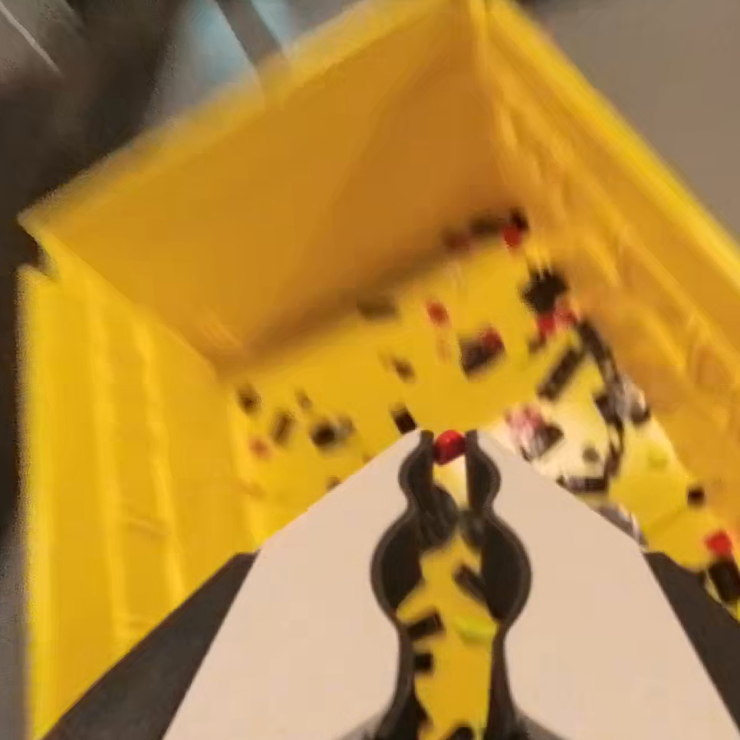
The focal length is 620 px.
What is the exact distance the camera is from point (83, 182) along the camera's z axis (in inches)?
90.03

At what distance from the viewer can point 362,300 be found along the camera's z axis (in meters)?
0.34

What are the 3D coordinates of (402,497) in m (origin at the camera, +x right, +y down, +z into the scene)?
(0.006, 0.023, 0.106)

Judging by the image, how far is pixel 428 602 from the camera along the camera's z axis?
23.1 centimetres

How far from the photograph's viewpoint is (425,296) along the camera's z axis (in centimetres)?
32.6

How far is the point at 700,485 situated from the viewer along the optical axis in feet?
0.67

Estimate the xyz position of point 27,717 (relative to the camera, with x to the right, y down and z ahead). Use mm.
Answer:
(-161, 168, 292)

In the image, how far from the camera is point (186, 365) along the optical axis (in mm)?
339

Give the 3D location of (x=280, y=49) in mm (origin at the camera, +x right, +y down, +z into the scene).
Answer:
(-58, -230, 545)

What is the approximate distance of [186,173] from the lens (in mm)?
304

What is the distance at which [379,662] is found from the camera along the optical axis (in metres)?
0.07

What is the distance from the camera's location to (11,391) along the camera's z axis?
70.59 inches
